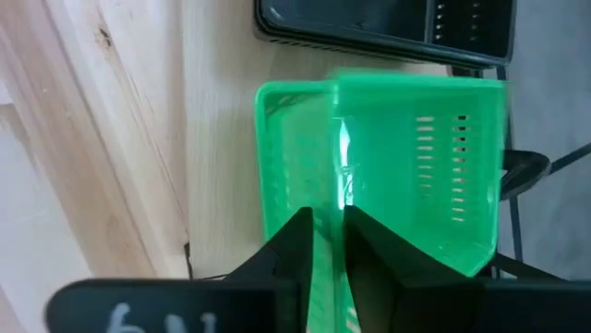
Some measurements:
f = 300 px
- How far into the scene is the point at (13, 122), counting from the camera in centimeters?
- ~17cm
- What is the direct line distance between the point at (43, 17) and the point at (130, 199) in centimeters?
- ~12cm
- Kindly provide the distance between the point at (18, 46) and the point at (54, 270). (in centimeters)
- ~14cm
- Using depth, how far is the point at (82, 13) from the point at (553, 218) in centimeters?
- ~212cm
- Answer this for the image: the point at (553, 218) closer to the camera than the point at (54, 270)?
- no
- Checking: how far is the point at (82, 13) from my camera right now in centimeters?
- ~18cm
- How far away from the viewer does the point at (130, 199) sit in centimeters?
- ~20cm
